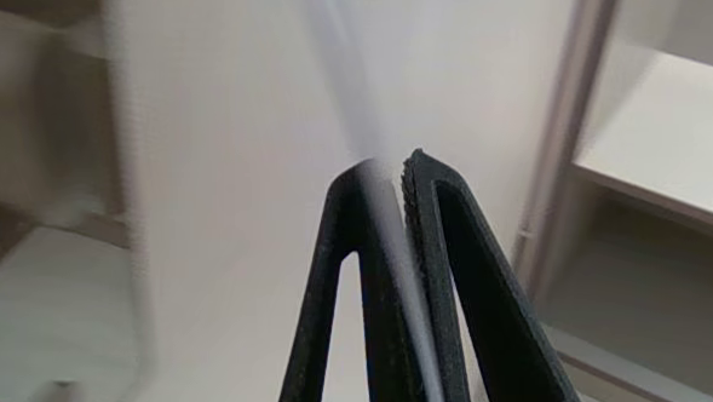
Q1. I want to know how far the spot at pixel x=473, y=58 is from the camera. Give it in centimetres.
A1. 59.1 cm.

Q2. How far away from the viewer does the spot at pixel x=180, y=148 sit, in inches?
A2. 10.4 in.

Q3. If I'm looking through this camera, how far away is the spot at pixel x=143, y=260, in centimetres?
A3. 26.1 cm.

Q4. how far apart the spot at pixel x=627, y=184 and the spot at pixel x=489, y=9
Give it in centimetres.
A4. 57.6 cm.

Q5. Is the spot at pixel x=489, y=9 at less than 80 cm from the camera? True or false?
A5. True.

